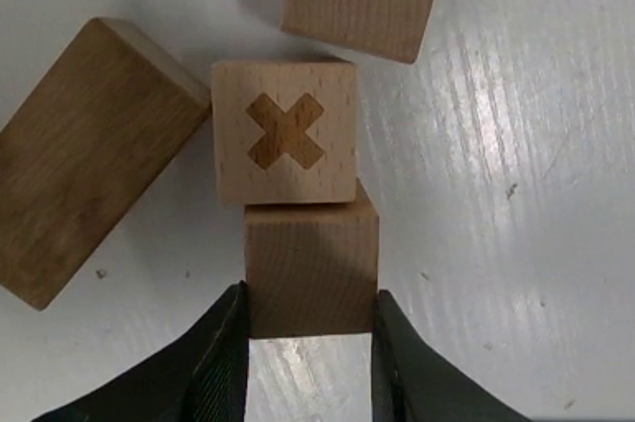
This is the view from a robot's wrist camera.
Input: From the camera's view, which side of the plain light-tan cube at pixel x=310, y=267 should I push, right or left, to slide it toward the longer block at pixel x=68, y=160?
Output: right
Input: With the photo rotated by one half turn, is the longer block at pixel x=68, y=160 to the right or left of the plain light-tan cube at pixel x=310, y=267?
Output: right
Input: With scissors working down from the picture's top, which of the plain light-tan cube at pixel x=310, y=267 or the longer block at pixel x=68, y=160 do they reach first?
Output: the longer block
